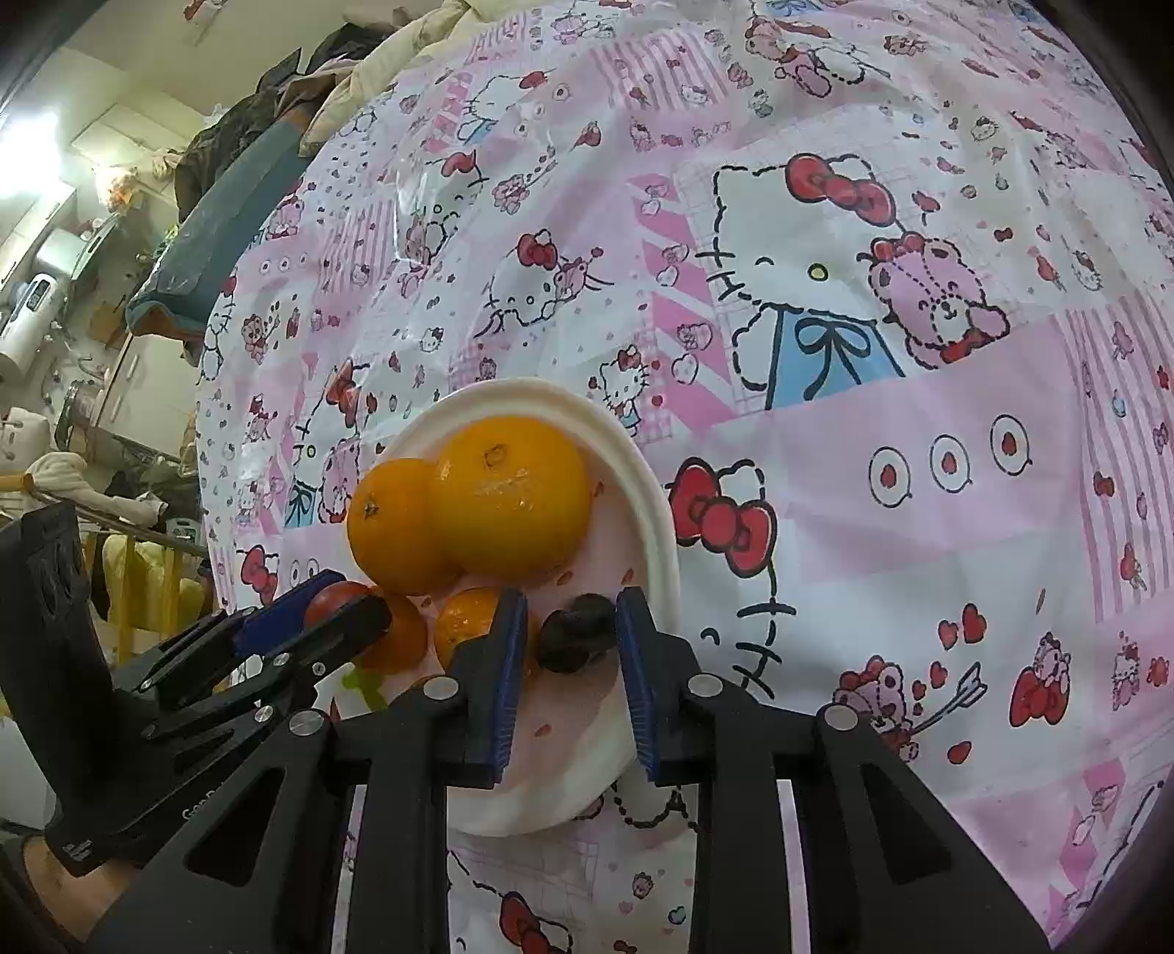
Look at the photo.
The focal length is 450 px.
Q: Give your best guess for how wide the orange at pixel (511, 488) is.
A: Somewhere near 5.9 centimeters.
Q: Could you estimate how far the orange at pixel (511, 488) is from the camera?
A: It's about 15.0 centimeters away.
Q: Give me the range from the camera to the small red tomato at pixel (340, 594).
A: The small red tomato at pixel (340, 594) sits about 16.4 centimeters away.
